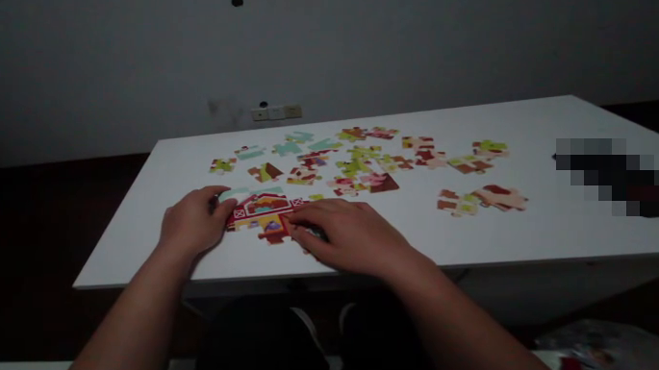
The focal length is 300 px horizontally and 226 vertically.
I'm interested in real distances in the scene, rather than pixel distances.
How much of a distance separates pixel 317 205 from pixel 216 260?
0.163 metres

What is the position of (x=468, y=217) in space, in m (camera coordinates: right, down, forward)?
(0.177, 0.057, 0.436)

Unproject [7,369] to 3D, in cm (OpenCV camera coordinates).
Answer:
(-61.0, 47.0, 45.1)

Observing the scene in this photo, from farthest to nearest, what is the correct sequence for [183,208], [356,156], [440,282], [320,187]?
1. [356,156]
2. [320,187]
3. [183,208]
4. [440,282]

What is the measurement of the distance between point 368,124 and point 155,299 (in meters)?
0.551

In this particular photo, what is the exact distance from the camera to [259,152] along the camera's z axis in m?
0.574

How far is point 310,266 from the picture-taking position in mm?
366

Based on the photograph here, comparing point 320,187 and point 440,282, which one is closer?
point 440,282

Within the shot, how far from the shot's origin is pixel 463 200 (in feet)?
1.501

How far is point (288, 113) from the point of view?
149.0 cm

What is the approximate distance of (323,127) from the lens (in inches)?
25.24

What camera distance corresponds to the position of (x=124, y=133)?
1.401m

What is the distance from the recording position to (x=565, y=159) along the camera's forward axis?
20.93 inches

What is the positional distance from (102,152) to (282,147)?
1.480m

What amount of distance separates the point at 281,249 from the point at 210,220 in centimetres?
10.9

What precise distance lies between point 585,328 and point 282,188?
534 millimetres

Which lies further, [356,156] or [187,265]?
[356,156]

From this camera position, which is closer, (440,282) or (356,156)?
(440,282)

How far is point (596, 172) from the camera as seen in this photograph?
1.697 ft

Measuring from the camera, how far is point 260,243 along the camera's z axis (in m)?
0.391

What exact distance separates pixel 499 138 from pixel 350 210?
36.4cm

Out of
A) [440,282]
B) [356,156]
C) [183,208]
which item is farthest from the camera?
[356,156]

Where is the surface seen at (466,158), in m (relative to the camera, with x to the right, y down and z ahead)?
(0.215, -0.056, 0.540)
